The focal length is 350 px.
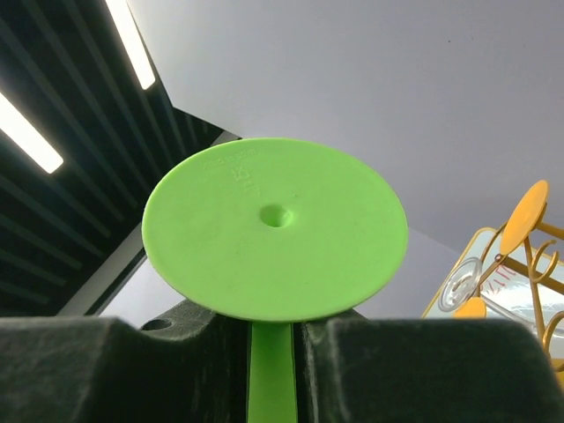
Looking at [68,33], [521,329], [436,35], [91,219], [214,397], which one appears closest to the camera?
[521,329]

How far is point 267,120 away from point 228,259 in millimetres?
872

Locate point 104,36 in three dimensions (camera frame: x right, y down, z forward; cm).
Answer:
(-94.1, -92.6, 178.0)

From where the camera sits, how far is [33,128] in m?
1.614

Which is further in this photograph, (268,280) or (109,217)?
(109,217)

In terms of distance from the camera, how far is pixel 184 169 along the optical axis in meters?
0.106

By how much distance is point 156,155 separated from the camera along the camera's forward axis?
265.9cm

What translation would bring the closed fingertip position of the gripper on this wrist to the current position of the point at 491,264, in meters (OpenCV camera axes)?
(0.220, 0.033, 0.206)

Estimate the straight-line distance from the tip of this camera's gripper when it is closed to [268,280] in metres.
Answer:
0.067

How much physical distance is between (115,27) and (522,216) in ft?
6.928

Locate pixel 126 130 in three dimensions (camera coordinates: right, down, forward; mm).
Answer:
(-1042, -548, 2260)

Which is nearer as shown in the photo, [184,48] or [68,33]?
[184,48]

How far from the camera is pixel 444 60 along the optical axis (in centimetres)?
52.3

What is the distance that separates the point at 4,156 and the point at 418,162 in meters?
1.926

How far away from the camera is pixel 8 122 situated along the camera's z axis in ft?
4.943

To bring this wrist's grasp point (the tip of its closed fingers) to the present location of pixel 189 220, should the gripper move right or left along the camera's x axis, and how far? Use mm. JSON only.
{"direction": "left", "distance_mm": 19}

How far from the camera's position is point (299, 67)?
69.5 centimetres

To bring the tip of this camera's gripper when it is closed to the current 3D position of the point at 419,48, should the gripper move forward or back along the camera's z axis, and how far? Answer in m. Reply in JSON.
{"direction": "forward", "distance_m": 0.378}

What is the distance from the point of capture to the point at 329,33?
0.587 metres

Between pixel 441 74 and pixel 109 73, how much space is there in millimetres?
1936

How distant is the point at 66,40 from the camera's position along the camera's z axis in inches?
64.31

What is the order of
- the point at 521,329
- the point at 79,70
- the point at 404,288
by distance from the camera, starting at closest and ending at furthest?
the point at 521,329 < the point at 404,288 < the point at 79,70

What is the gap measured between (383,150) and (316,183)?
2.328ft

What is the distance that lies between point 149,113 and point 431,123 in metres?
2.154

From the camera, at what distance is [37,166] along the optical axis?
1.823m

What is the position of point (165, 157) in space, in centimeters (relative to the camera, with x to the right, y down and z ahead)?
(-96.2, -45.7, 277.3)

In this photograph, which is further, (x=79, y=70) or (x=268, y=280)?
(x=79, y=70)
